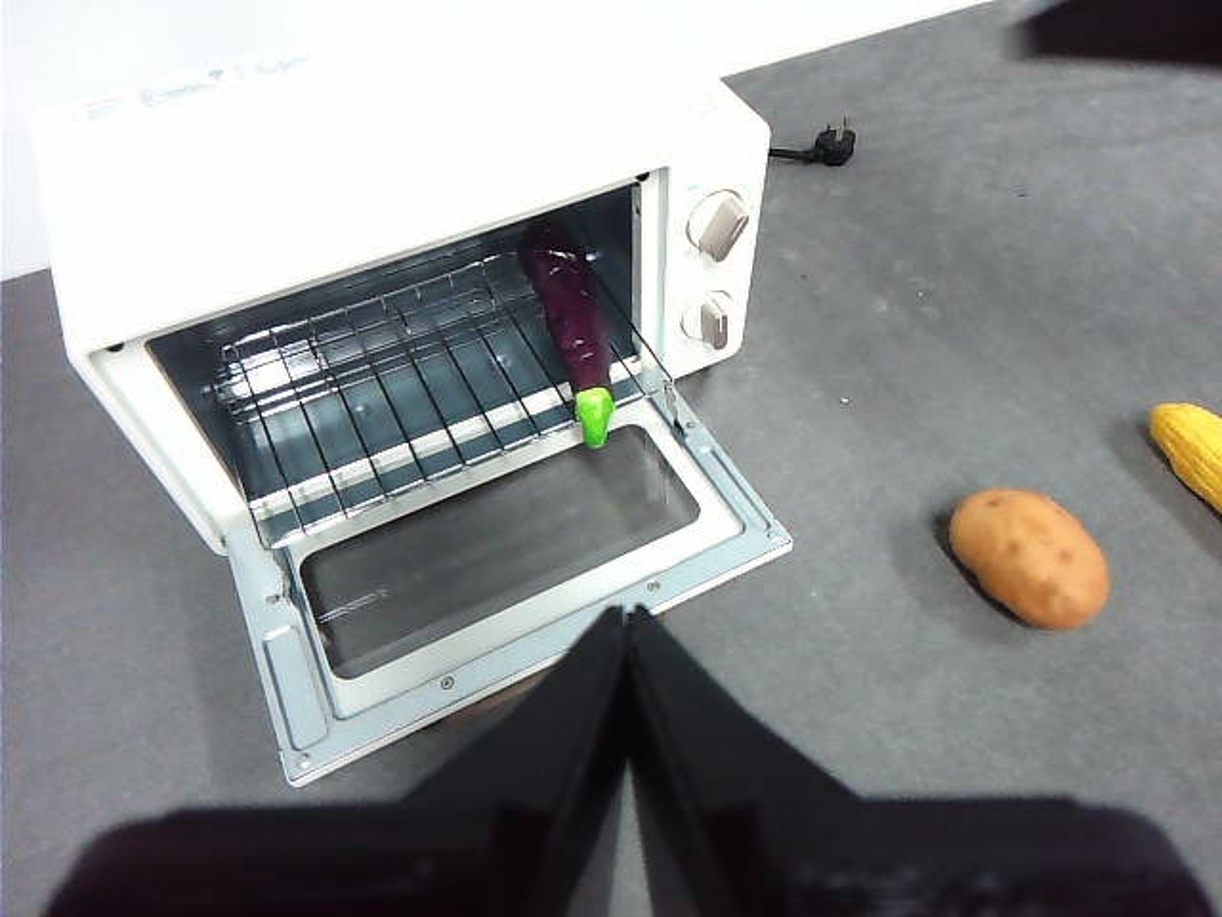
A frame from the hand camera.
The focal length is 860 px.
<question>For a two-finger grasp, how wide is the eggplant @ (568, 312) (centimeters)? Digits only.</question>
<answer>3.0</answer>
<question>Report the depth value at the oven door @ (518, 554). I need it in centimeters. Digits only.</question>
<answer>54.6</answer>
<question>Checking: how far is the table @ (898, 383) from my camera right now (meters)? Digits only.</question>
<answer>0.627</answer>
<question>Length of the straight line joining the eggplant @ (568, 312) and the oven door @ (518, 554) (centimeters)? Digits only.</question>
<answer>15.5</answer>
